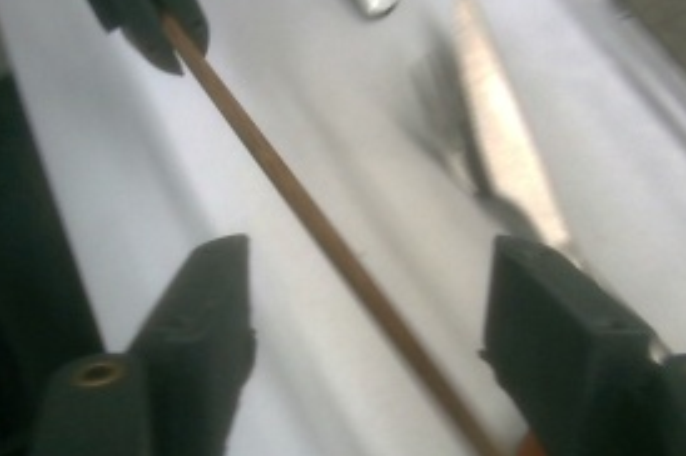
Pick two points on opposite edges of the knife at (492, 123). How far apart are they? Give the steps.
True size ≈ 2.1 cm
Edge pixels: (473, 132), (522, 112)
Size in the image = √((522 − 473)² + (132 − 112)²) = 53 px
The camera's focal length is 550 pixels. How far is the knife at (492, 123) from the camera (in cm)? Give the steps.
Depth = focal length × true size ÷ size in the image = 550 × 2.1 ÷ 53 = 21.8 cm
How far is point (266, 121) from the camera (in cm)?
23.0
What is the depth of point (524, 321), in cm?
8.5
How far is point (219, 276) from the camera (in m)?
0.08
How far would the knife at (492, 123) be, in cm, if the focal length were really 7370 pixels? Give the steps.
Depth = focal length × true size ÷ size in the image = 7370 × 2.1 ÷ 53 = 292.0 cm
